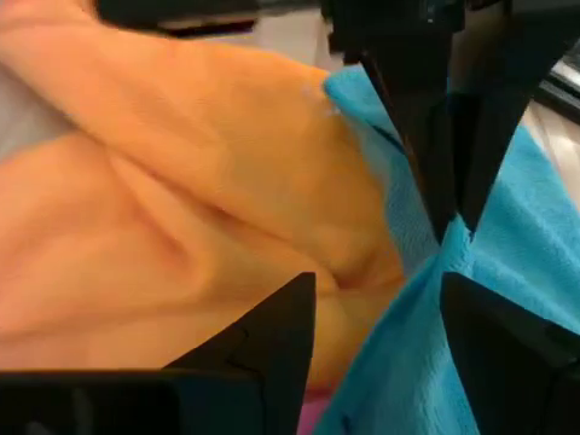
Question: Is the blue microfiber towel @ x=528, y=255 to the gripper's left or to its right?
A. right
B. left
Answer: A

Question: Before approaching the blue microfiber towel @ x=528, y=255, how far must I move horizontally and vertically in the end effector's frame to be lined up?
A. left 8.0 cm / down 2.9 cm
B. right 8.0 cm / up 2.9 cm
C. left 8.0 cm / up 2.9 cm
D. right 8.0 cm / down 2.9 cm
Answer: D

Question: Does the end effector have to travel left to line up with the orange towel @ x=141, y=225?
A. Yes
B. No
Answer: A

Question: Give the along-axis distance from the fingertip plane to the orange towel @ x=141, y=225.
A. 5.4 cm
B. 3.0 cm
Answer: A

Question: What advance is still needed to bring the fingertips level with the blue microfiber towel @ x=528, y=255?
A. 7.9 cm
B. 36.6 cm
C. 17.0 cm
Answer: A

